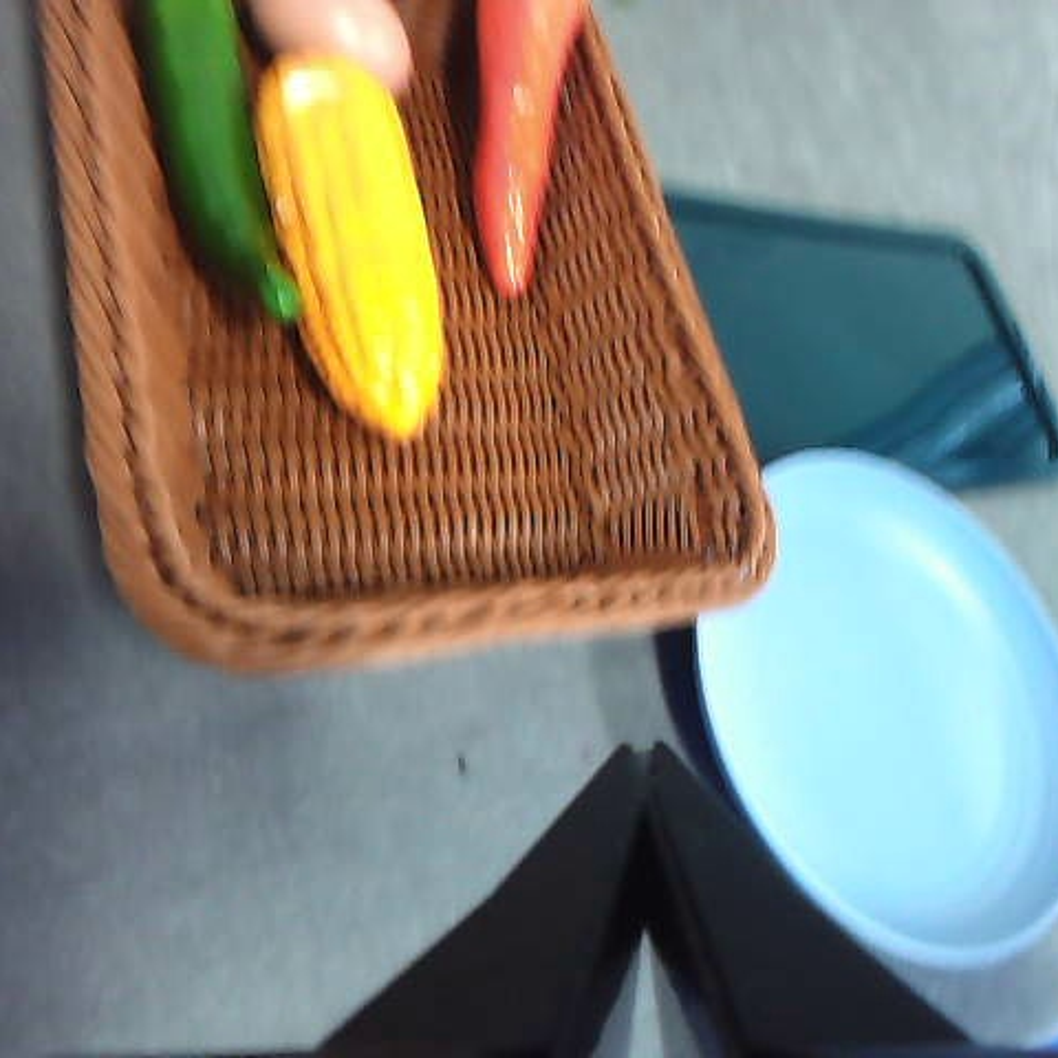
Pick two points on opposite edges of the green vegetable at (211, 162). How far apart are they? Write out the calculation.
Real span ≈ 2.8 cm
Opposite edges: (166, 172), (257, 152)
Span in pixels = sqrt((257 - 166)^2 + (172 - 152)^2) = 93 px
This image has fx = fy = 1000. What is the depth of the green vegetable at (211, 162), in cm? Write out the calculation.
Distance from the camera = focal length * real span / span in pixels = 1000 * 2.8 / 93 = 30.1 cm
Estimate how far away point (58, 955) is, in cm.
24.2
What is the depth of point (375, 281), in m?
0.302
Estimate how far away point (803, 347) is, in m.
0.482
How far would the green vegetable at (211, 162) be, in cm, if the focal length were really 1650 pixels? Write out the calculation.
Distance from the camera = focal length * real span / span in pixels = 1650 * 2.8 / 93 = 49.7 cm
